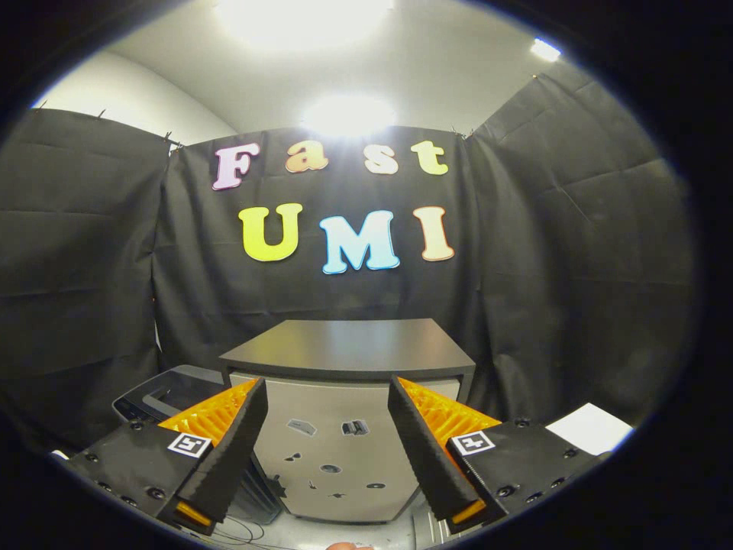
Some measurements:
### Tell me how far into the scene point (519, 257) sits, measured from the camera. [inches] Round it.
I'd estimate 37 inches.

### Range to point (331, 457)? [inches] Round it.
12 inches.

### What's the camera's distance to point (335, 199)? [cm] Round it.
Close to 116 centimetres.

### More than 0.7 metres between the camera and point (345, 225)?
yes

